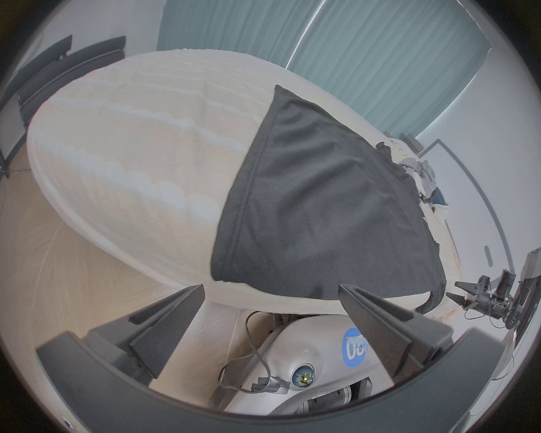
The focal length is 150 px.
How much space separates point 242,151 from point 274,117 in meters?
0.106

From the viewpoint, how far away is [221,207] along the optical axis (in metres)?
0.103

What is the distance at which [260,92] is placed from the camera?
0.802 feet

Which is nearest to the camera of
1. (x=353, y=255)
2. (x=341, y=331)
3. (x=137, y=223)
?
(x=137, y=223)

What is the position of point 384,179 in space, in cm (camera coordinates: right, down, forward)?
(25.8, -8.3, 27.1)

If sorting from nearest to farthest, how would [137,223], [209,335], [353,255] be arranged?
[137,223]
[353,255]
[209,335]

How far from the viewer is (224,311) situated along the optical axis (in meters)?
0.418

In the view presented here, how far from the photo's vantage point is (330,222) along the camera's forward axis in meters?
0.133

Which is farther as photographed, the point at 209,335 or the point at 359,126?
the point at 359,126

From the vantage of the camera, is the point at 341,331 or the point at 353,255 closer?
the point at 353,255

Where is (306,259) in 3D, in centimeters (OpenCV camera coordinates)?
(3.1, 3.6, 11.6)

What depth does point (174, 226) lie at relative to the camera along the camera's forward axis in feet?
0.309

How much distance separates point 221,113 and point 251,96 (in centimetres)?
11.0

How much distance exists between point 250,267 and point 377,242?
152mm

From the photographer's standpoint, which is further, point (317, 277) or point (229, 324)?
point (229, 324)

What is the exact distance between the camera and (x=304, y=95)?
1.301 ft

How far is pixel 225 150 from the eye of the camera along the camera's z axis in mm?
126

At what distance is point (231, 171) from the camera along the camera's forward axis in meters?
0.117

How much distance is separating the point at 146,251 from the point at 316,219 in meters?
0.163

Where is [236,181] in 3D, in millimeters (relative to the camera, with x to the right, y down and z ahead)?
(-26, -28, 114)

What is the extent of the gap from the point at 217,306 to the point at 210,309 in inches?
1.04

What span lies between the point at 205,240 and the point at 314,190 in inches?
4.21

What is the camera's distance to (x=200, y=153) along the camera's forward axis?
0.113 metres
